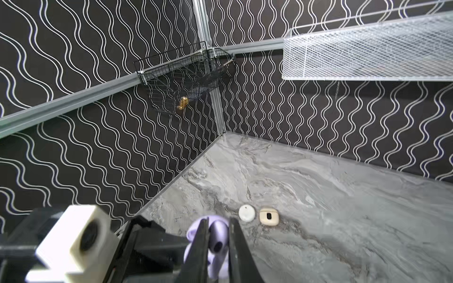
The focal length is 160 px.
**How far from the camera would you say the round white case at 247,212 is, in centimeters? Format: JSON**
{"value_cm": 47.2}

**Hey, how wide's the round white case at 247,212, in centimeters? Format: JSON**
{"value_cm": 5.2}

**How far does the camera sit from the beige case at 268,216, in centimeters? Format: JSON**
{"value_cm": 45.6}

